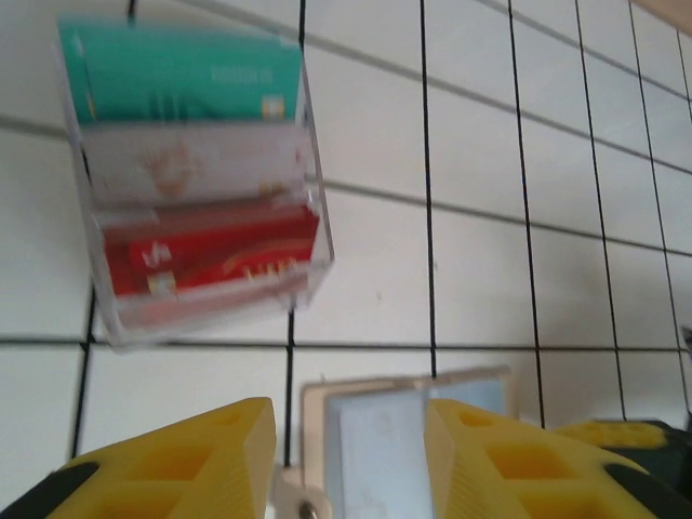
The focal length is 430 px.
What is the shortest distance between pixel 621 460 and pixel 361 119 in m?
0.26

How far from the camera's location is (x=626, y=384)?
36.7cm

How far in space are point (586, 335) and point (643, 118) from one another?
0.888 ft

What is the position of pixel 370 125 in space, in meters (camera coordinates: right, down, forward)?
(0.018, -0.093, 0.292)

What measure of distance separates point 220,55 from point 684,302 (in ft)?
1.61

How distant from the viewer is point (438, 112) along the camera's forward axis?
0.32 meters

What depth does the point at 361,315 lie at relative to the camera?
0.865 ft

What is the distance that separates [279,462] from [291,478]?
0.034ft

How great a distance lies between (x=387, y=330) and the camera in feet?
0.89

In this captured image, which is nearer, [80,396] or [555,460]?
[555,460]

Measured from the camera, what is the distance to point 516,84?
0.37 meters

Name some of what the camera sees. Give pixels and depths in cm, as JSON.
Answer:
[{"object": "teal credit card", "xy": [178, 75], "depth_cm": 17.5}, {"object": "red credit card", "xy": [215, 254], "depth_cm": 18.5}]

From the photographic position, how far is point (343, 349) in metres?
0.25

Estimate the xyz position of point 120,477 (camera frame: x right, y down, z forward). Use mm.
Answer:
(-32, 31, 61)

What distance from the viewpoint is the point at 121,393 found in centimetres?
20.0

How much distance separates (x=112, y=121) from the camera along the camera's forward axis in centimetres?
16.5

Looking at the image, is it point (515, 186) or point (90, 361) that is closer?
point (90, 361)

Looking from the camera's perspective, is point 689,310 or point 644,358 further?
point 689,310
